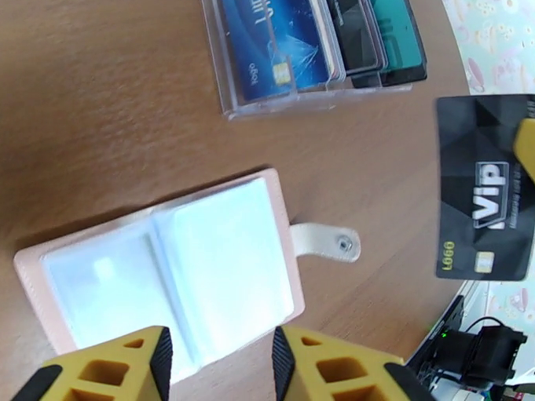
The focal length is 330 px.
> If each half of the frame held a separate inventory, which half's inventory, left or right, would contain the card holder near 163,276?
Options: right | left
left
> Suppose I mirror this picture across its horizontal axis. Would the card holder near 163,276 then appear on the right or left?
Options: left | right
left
